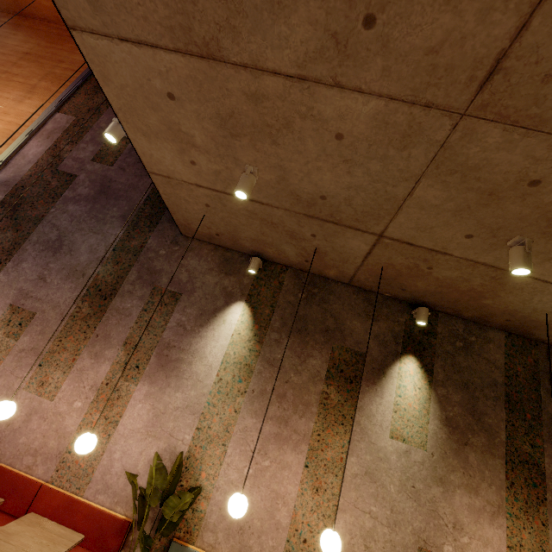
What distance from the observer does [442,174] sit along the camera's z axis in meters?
2.25

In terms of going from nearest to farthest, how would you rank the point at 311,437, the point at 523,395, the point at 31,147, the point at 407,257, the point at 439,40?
the point at 439,40 < the point at 407,257 < the point at 311,437 < the point at 523,395 < the point at 31,147

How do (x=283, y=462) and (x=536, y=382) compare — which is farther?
(x=536, y=382)

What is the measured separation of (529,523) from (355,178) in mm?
4627

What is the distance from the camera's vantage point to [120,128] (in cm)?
309

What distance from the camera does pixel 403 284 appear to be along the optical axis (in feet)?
13.1

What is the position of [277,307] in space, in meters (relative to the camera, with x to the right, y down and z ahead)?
(0.02, 0.50, 4.40)

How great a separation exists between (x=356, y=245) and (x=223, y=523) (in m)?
3.75

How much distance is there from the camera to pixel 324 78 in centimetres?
188

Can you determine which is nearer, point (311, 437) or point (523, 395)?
point (311, 437)

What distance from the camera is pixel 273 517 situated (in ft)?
11.0

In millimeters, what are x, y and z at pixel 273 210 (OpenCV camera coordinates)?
(-27, -812, 3395)

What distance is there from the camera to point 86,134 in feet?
19.2

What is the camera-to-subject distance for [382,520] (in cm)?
335

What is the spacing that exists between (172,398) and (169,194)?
2837mm

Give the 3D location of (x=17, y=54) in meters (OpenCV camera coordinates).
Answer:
(-6.48, -5.55, 6.93)

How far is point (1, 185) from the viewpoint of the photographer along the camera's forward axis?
529cm

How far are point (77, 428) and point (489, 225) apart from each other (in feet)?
17.7

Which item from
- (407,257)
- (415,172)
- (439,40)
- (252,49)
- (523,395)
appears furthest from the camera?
(523,395)

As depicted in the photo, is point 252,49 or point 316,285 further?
point 316,285

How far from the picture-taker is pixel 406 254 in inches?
132

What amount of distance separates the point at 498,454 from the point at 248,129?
16.4 feet

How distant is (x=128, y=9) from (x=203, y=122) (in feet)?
2.79
